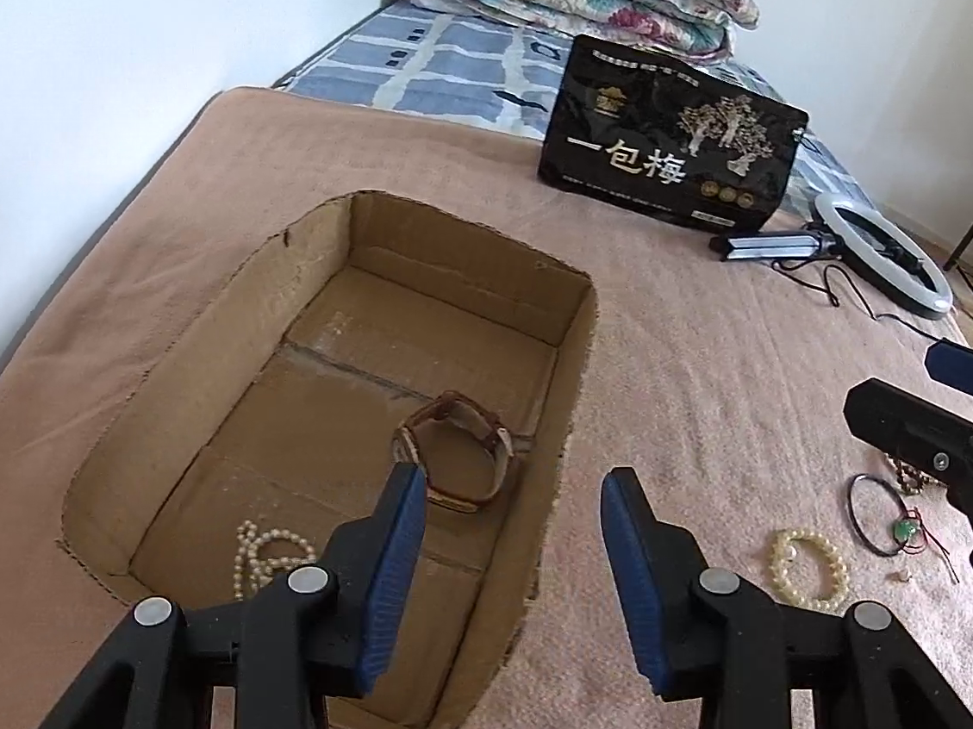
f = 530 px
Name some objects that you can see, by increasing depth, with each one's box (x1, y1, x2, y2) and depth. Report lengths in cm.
pearl bracelet: [233, 520, 316, 601]; 20.1 cm
pearl bracelet: [769, 529, 850, 613]; 27.4 cm
brown leather bracelet: [392, 390, 514, 514]; 27.5 cm
black snack bag: [539, 35, 808, 234]; 44.7 cm
white ring light: [814, 193, 953, 319]; 51.8 cm

